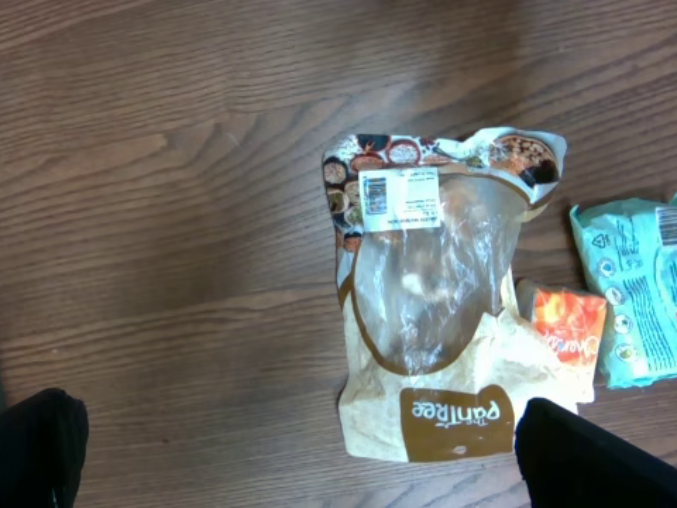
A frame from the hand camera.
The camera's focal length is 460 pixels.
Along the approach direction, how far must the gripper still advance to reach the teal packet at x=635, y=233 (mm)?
about 202 mm

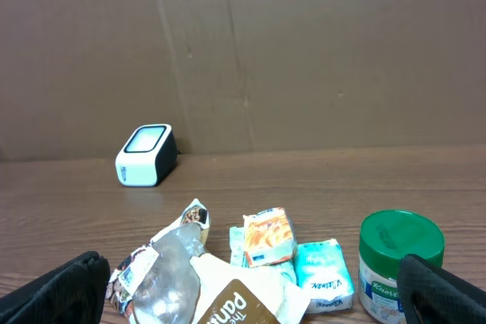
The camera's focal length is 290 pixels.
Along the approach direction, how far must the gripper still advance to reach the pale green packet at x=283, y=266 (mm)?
about 150 mm

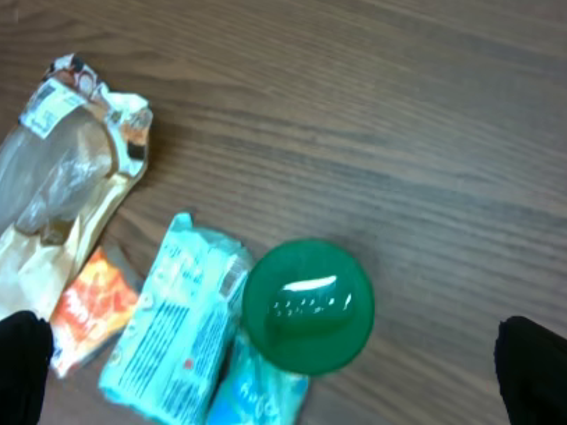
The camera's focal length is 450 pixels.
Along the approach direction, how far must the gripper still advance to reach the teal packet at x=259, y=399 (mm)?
about 110 mm

